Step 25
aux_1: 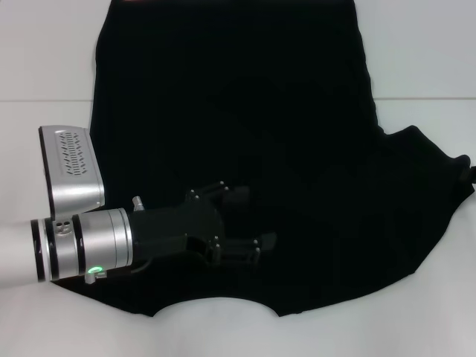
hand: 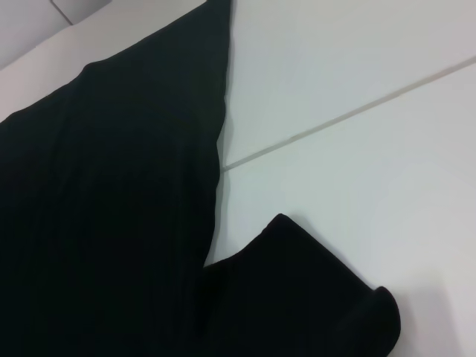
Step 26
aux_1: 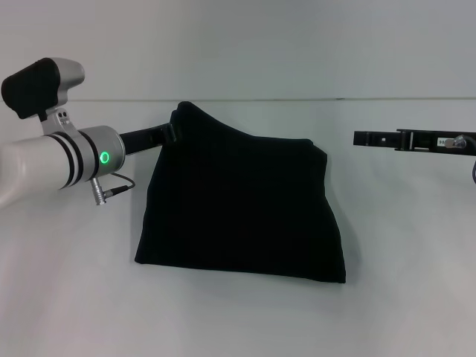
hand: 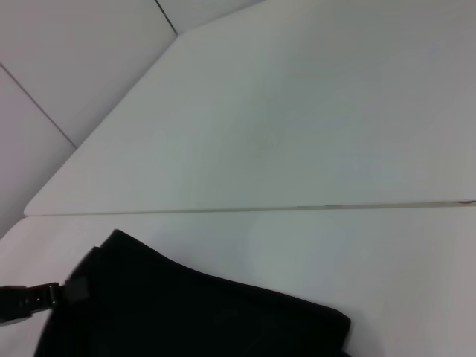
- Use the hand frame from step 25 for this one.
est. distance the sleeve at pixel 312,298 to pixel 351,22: 0.26 m.
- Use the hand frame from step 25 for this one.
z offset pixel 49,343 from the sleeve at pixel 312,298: 0.09 m.
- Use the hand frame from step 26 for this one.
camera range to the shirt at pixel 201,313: 0.39 m.
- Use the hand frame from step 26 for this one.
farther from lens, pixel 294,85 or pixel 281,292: Pixel 294,85.
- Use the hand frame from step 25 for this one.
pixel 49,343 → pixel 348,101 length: 0.29 m.
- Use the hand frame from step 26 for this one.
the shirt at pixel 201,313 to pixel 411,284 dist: 0.17 m.
